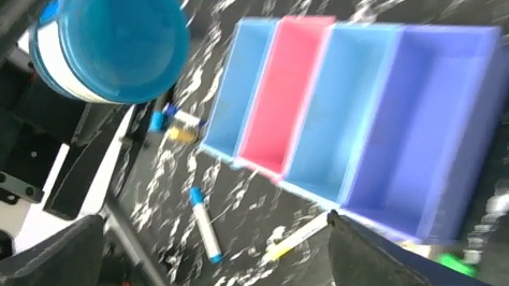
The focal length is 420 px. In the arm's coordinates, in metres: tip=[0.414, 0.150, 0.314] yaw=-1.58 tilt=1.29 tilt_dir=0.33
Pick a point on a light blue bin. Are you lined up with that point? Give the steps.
Light blue bin: pixel (252, 38)
Going straight down, the gripper lands at: (490, 253)
Error right in the image ≈ -0.193 m
Error up in the image ≈ 0.261 m
Image right, in the arm's axes = (cos(yaw), sin(yaw)) = (cos(-1.58), sin(-1.58)) = (-0.009, -1.000)
Image up, in the arm's axes = (-sin(yaw), cos(yaw)) = (1.000, -0.009)
Move = error right * image right + error up * image up = -0.193 * (-0.009, -1.000) + 0.261 * (1.000, -0.009) = (0.263, 0.191) m
Goal = tip + move = (0.414, 0.150) + (0.263, 0.191) = (0.677, 0.341) m
Length of the move = sqrt(0.263^2 + 0.191^2) = 0.325 m
Lined up (within 0.02 m)? 0.325 >= 0.02, so no
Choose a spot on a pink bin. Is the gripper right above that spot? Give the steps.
Pink bin: pixel (301, 41)
Going straight down, the gripper lands at: (490, 253)
Error right in the image ≈ -0.129 m
Error up in the image ≈ 0.231 m
Image right, in the arm's axes = (cos(yaw), sin(yaw)) = (cos(-1.58), sin(-1.58)) = (-0.009, -1.000)
Image up, in the arm's axes = (-sin(yaw), cos(yaw)) = (1.000, -0.009)
Move = error right * image right + error up * image up = -0.129 * (-0.009, -1.000) + 0.231 * (1.000, -0.009) = (0.232, 0.127) m
Goal = tip + move = (0.414, 0.150) + (0.232, 0.127) = (0.646, 0.277) m
Length of the move = sqrt(0.232^2 + 0.127^2) = 0.264 m
Lined up (within 0.02 m)? 0.264 >= 0.02, so no
